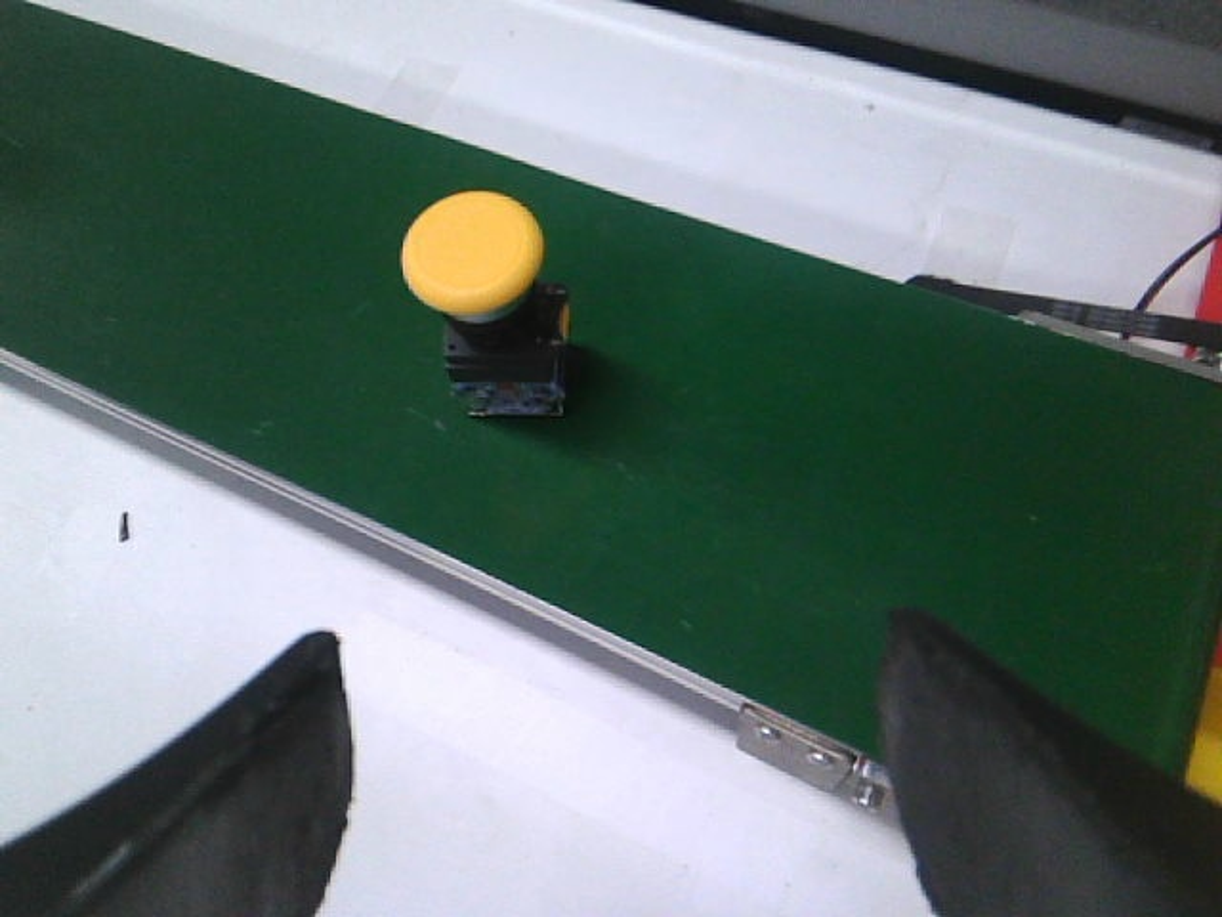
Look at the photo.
- i wonder if the yellow cap at <472, 249> is wider than 0.7 inches
(yes/no)
= Yes.
- Compute the depth of the yellow cap at <472, 249> in camera coordinates. (in inches)
= 9.5
